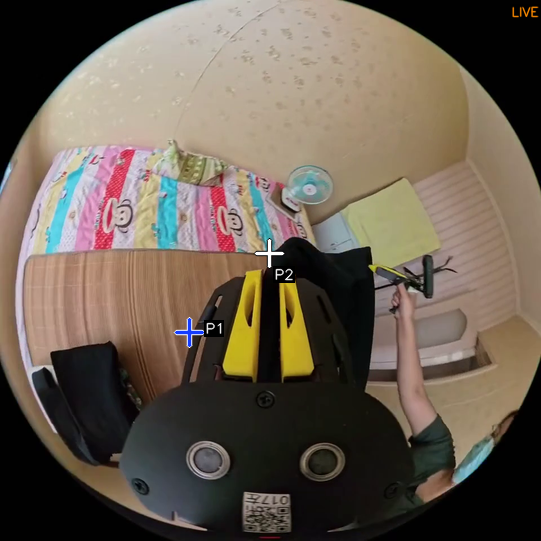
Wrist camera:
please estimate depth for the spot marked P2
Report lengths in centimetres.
107.8
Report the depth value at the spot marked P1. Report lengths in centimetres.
64.3
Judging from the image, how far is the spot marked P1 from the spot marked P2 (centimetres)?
69.8
